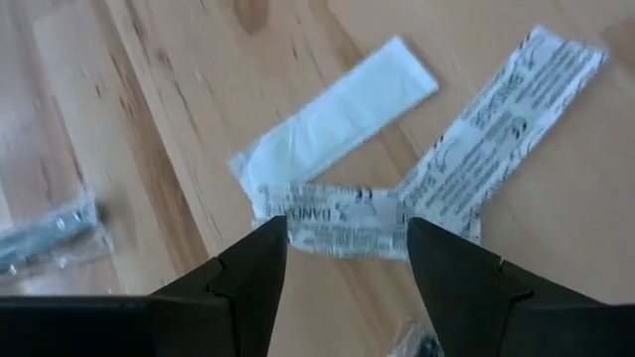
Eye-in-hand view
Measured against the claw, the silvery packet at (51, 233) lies left.
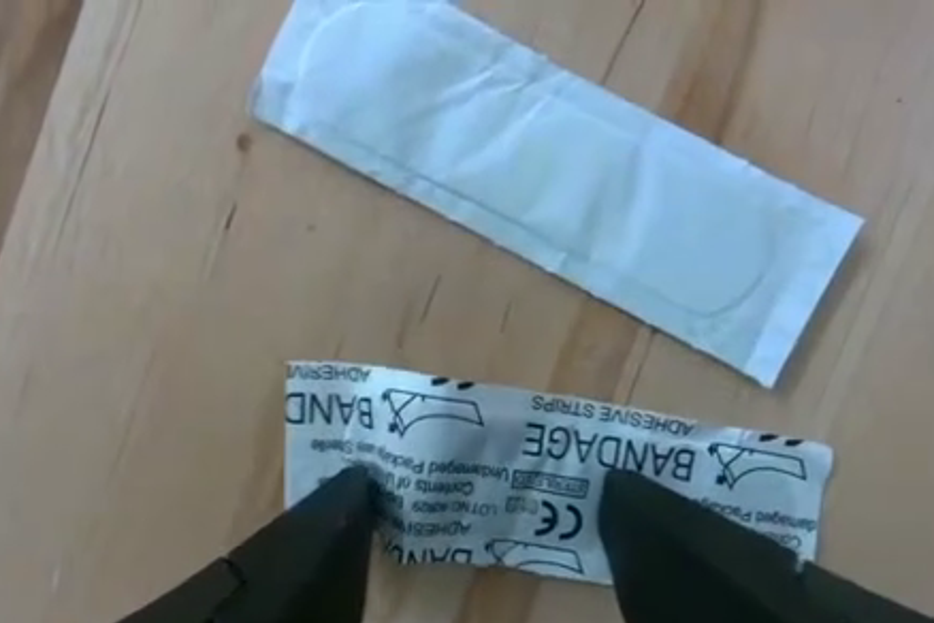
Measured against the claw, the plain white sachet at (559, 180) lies right.
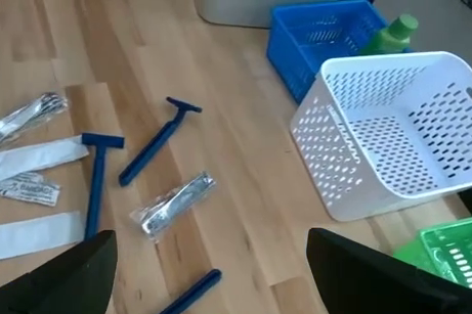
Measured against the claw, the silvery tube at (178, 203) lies left.
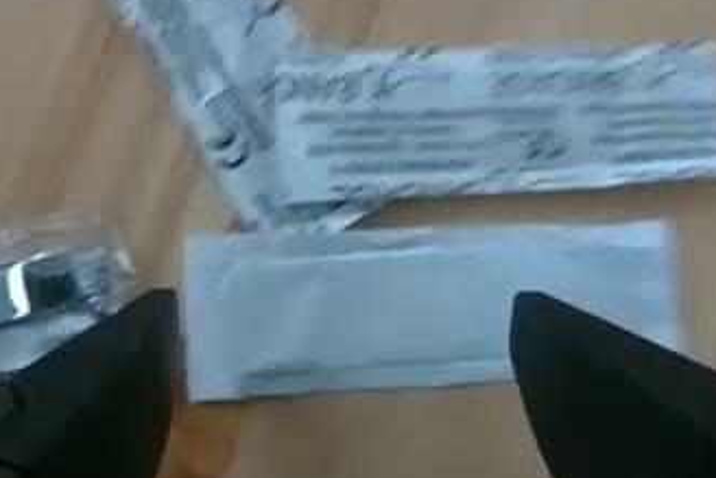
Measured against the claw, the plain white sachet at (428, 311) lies right.
